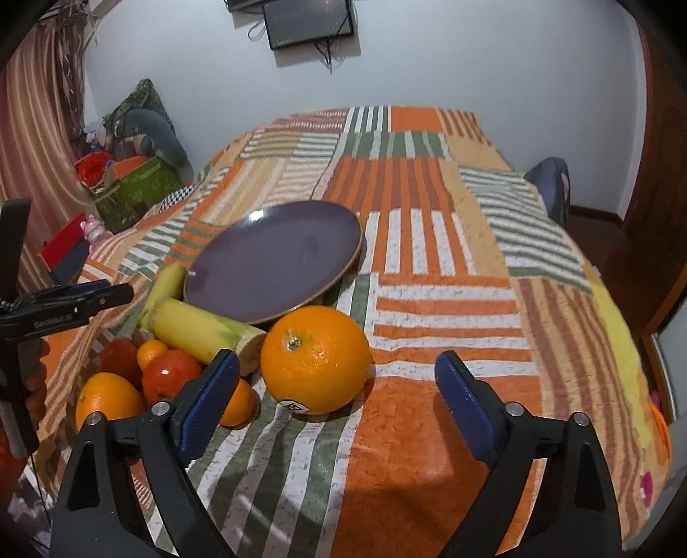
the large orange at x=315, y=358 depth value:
12 centimetres
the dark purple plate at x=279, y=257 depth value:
27 centimetres
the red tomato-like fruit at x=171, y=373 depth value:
14 centimetres
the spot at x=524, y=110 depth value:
87 centimetres
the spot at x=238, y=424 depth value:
14 centimetres
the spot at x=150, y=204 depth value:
120 centimetres
